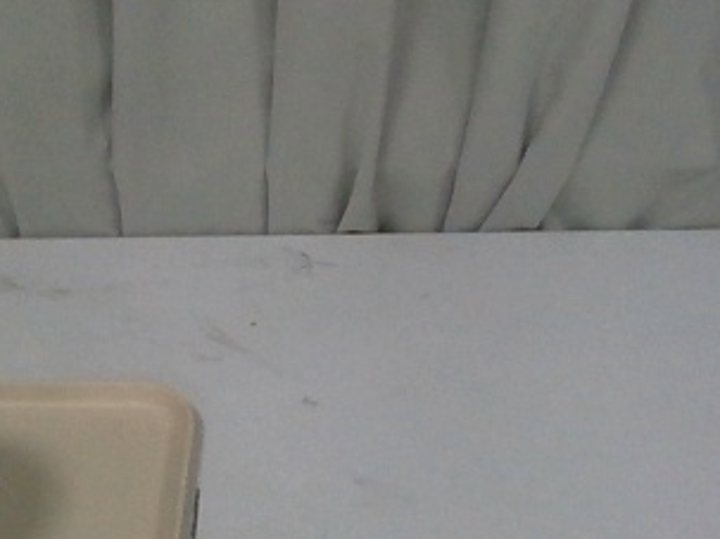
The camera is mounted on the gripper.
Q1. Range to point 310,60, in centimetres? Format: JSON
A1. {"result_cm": 55.9}

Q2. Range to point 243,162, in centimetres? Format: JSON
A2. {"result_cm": 61.4}

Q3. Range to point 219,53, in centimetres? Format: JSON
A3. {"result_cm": 56.0}

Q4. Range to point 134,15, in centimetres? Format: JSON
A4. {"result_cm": 53.2}

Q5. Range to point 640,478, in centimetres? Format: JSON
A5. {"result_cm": 47.9}

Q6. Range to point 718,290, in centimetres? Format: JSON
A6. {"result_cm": 62.9}

